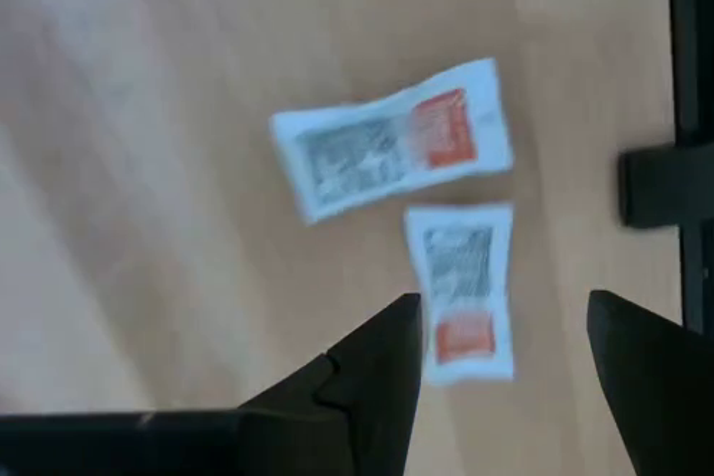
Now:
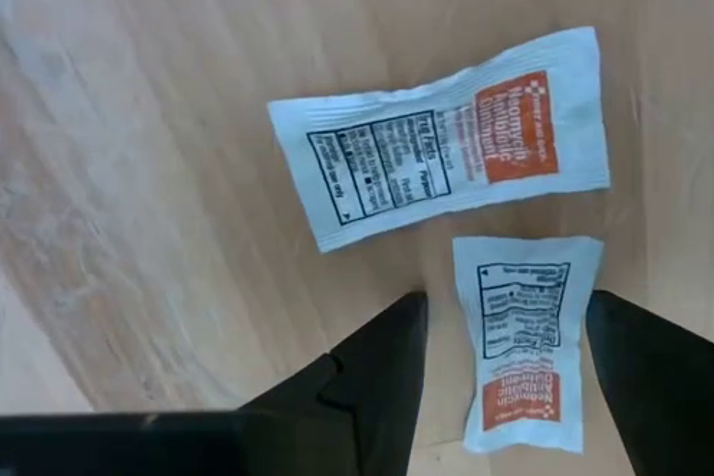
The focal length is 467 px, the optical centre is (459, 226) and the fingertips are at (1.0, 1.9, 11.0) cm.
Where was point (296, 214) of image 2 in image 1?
[291, 197]
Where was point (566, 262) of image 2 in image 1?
[490, 226]
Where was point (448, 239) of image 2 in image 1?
[403, 212]
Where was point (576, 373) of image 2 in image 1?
[504, 312]
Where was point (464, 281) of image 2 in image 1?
[416, 243]
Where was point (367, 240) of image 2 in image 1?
[343, 214]
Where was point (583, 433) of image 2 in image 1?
[514, 364]
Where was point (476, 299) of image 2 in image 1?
[425, 257]
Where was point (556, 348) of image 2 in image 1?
[488, 294]
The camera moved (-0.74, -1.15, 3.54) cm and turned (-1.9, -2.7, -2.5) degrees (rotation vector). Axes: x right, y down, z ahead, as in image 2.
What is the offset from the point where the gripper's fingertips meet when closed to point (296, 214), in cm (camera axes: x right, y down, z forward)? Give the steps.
In image 1: (291, 197)
Lens distortion: small
Corrected for the turn = (291, 197) rotated by (1.9, 2.7, 2.5) degrees = (317, 175)
Disparity in y = 175 - 214 = -39 px
Pixels from centre = 175 - 226 = -51 px
Depth = (focal length * move down - pixels from centre * move ahead) / disparity = (467 * (-1.15) - (-51) * 3.54) / (-39) = (-537.05 - (-180.54)) / (-39) = -356.51 / (-39) = 9.1 cm
Right of the camera = (x - centre x) * depth / focal length = (296 - 459) * 9.1 / 467 = -3.2 cm
Down from the camera = (y - centre y) * depth / focal length = (214 - 226) * 9.1 / 467 = -0.2 cm
Offset = (right, down, depth) - fingertips = (-3.2, -0.2, 9.1) - (1.0, 1.9, 11.0) = (-4.2, -2.1, -1.9) cm
Is that point where the fingertips would close? no
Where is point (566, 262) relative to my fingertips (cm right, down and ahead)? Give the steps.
In image 1: (490, 226)
Lens distortion: small
Corrected for the turn = (490, 226) rotated by (1.9, 2.7, 2.5) degrees = (513, 212)
Disparity in x = 513 - 566 = -53 px
Pixels from centre = 513 - 459 = 54 px
Depth = (focal length * move right - pixels from centre * move ahead) / disparity = (467 * (-0.74) - 54 * 3.54) / (-53) = (-345.58 - 191.16) / (-53) = -536.74 / (-53) = 10.1 cm
Right of the camera = (x - centre x) * depth / focal length = (566 - 459) * 10.1 / 467 = 2.3 cm
Down from the camera = (y - centre y) * depth / focal length = (262 - 226) * 10.1 / 467 = 0.8 cm
Offset = (right, down, depth) - fingertips = (2.3, 0.8, 10.1) - (1.0, 1.9, 11.0) = (1.3, -1.1, -0.9) cm
Is that point where the fingertips would close? maybe
